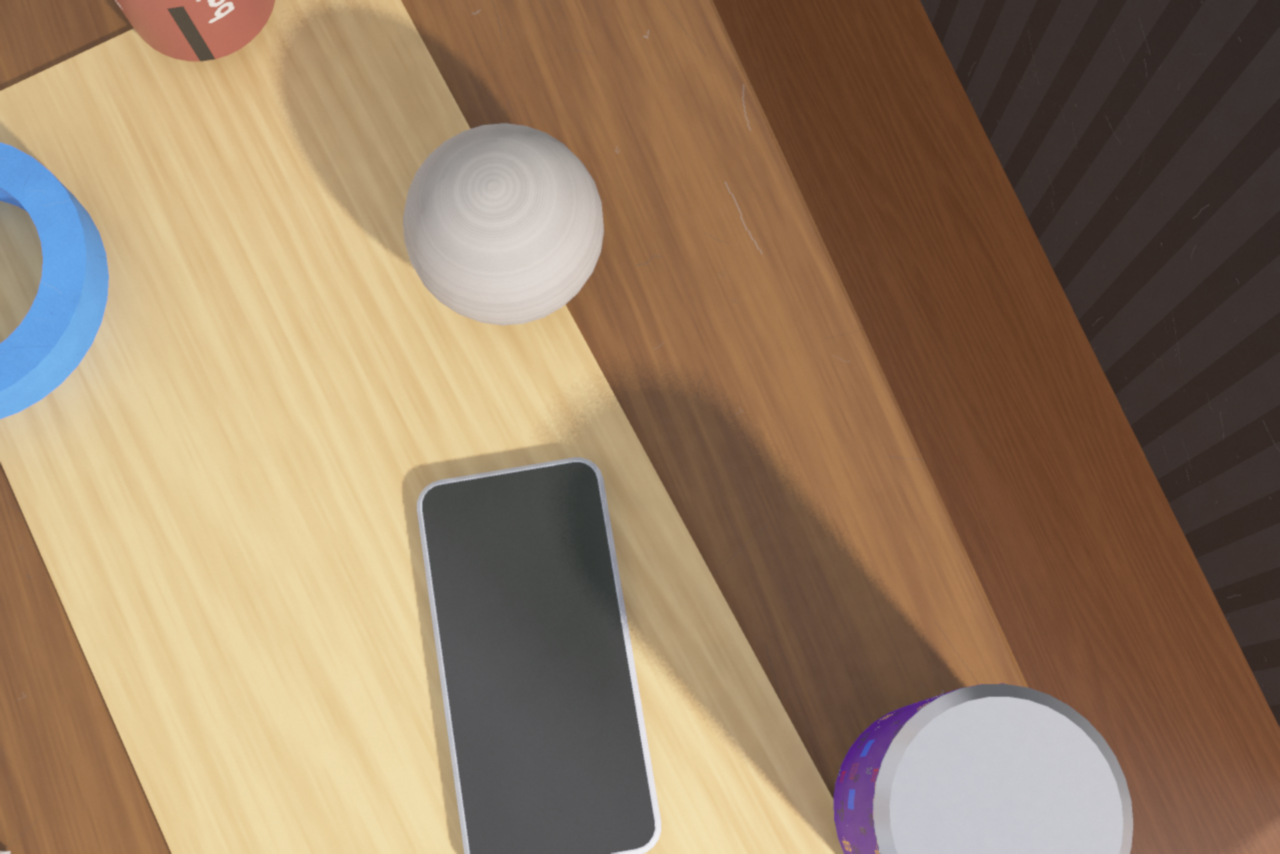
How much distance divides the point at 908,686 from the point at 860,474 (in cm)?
8.0

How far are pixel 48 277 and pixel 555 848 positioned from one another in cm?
27.9

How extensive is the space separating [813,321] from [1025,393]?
2.524 ft

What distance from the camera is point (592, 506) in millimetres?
554

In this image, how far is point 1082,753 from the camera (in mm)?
433

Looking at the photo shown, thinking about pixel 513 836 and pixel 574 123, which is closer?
pixel 513 836

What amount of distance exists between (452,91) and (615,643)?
9.07 inches

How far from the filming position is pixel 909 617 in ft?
1.819

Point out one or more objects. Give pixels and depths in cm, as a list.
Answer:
- phone [537,663]: 54.1 cm

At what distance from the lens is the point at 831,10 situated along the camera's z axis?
138.9 cm

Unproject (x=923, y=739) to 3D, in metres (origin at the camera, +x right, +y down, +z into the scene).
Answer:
(0.081, 0.090, 0.434)

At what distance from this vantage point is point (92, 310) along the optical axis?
0.571 meters

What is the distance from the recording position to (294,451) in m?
0.569

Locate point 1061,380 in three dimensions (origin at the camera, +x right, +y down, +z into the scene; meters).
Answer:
(0.363, -0.040, 1.305)

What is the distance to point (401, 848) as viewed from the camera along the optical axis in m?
0.535

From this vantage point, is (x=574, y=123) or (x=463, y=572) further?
(x=574, y=123)

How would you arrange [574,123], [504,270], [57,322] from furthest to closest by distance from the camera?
[574,123], [57,322], [504,270]

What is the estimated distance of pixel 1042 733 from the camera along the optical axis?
1.425 ft
